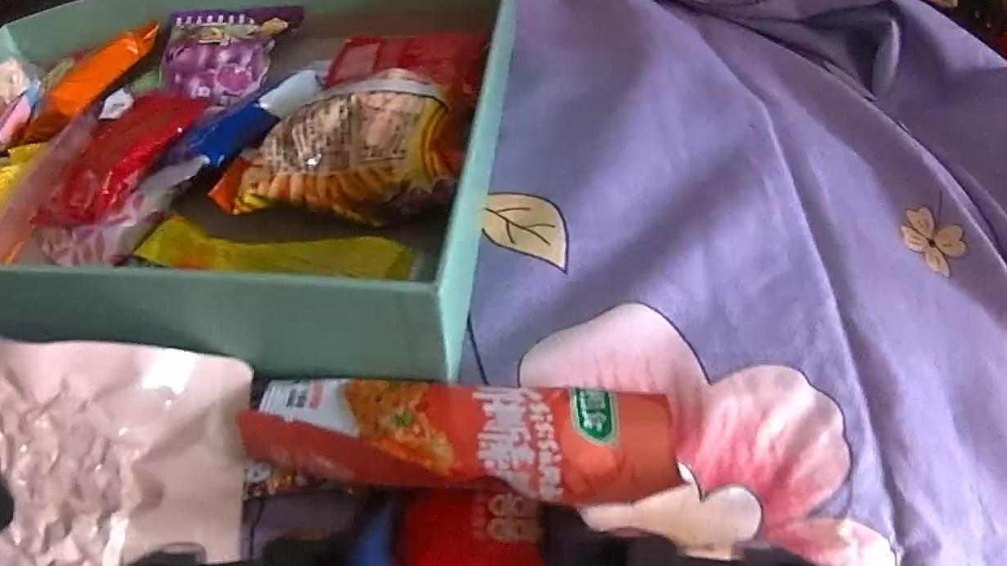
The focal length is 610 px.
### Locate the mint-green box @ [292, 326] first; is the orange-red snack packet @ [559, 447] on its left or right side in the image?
Right

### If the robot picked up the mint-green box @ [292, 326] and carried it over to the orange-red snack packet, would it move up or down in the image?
Down

